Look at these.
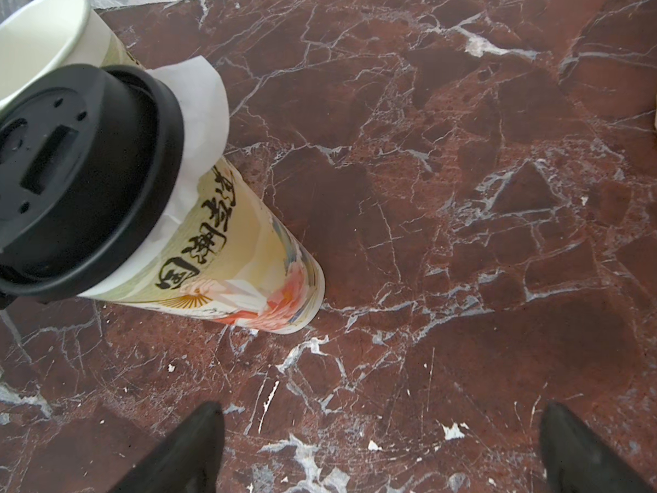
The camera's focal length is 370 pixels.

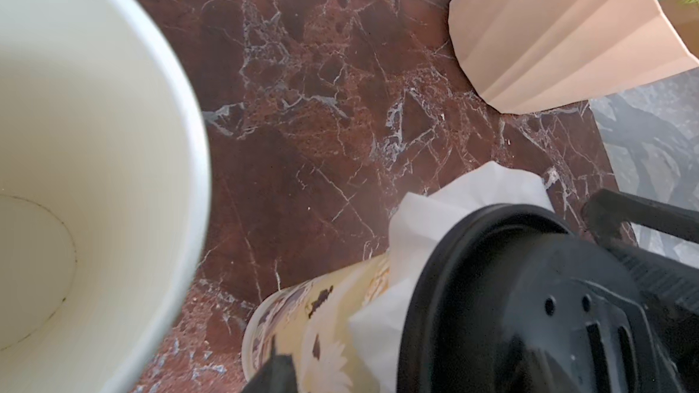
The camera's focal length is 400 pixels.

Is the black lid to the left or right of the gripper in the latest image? right
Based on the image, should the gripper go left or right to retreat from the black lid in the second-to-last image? right
